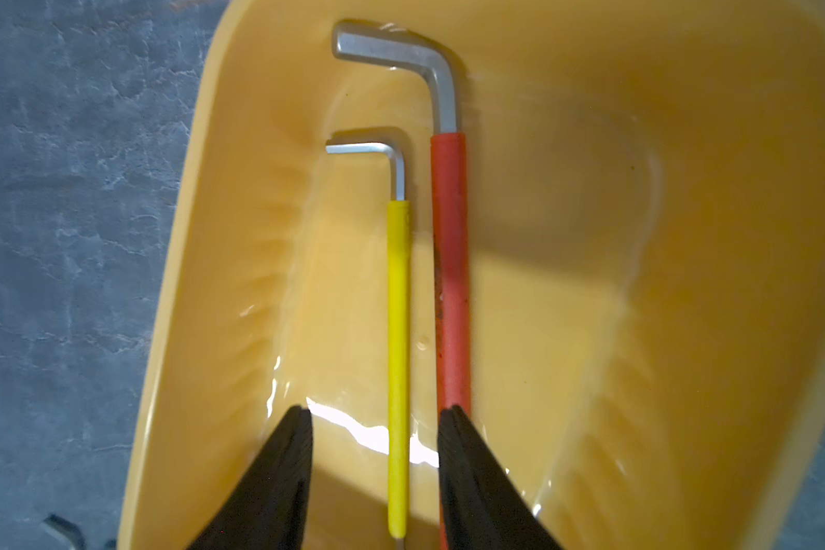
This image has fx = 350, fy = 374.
Query: The shallow yellow plastic storage box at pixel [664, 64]: how far in front of the fingers, along the direction the hand points? No need to be exact.
Result: approximately 50 mm
Query: Gripper-to-shallow yellow plastic storage box alignment offset, please. No need to be exact.
Result: 86 mm right and 83 mm up
